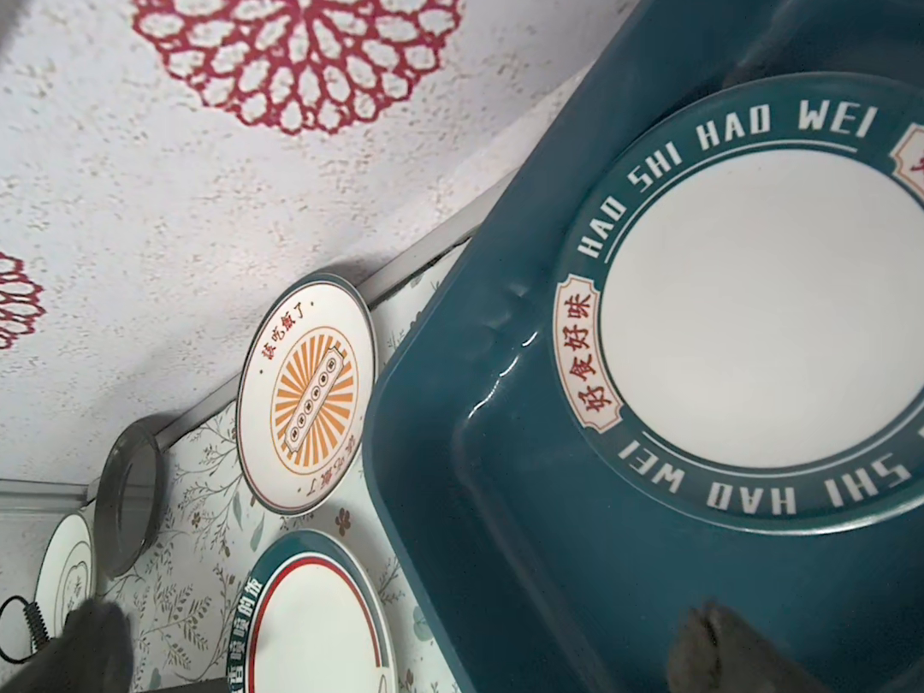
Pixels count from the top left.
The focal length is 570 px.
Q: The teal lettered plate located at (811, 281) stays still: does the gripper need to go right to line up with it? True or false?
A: True
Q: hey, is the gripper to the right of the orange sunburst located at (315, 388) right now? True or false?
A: True
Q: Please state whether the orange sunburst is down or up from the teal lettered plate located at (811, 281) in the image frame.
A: Down
